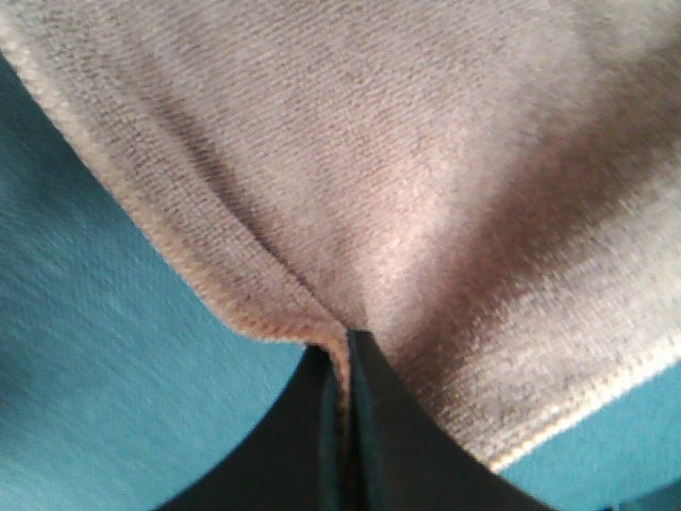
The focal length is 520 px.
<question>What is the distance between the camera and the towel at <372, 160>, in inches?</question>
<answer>About 5 inches from the camera.</answer>
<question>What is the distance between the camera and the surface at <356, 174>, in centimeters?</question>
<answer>Looks like 14 centimeters.</answer>
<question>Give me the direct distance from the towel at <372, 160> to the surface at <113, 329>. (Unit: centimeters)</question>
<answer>Just about 10 centimeters.</answer>
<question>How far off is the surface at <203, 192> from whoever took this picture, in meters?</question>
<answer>Around 0.13 meters.</answer>
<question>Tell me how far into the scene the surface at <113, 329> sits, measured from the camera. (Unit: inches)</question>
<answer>The camera is 7 inches from the surface at <113, 329>.</answer>
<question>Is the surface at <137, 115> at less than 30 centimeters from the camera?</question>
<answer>yes</answer>
